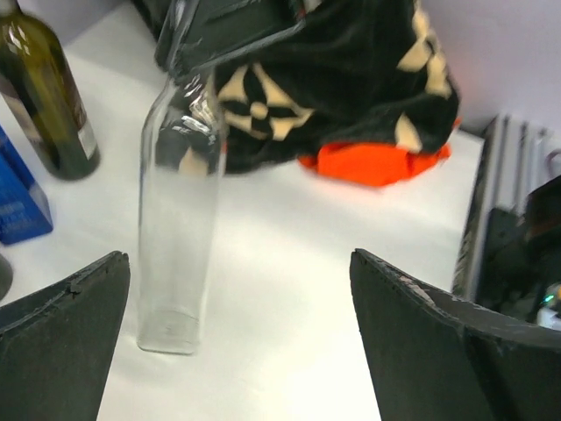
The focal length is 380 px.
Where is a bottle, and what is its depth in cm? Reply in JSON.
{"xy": [22, 53], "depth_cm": 35.2}
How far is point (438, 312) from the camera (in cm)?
8.5
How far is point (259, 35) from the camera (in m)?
0.219
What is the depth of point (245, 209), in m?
0.504
